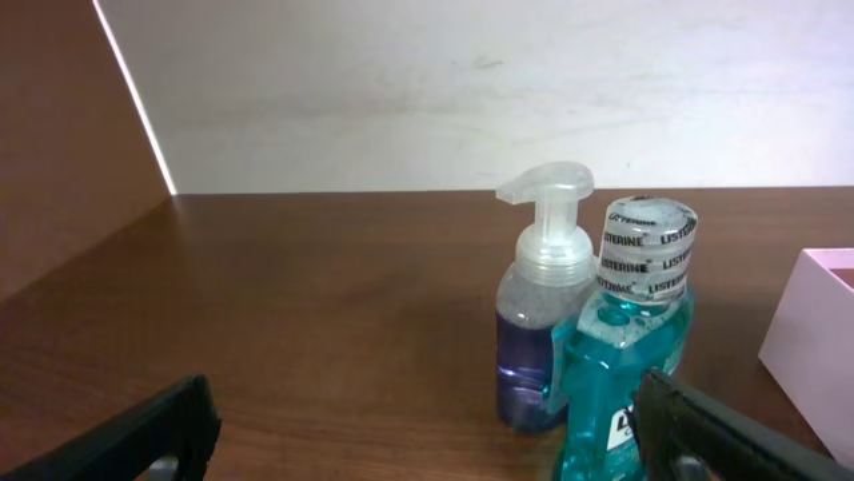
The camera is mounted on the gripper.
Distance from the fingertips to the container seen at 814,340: 29.1 centimetres.
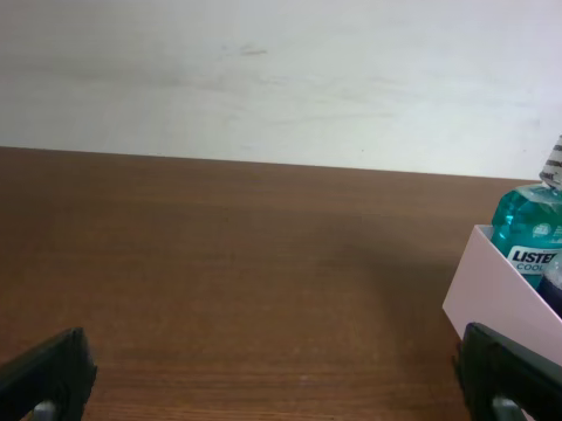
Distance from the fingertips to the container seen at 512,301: 25.1 centimetres.
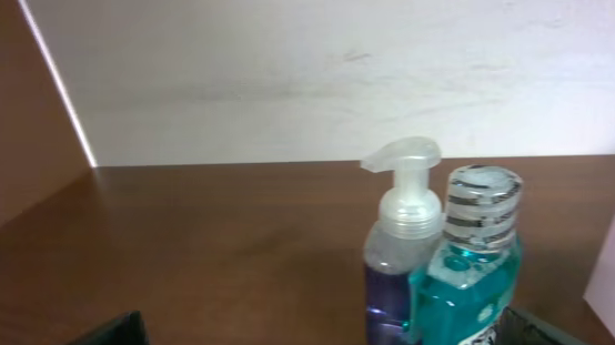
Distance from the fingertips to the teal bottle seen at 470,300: 9.8 centimetres.
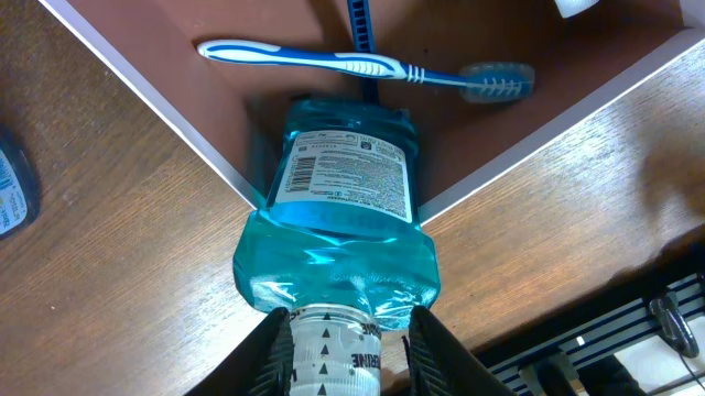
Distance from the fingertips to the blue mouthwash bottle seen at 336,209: 5.1 centimetres.
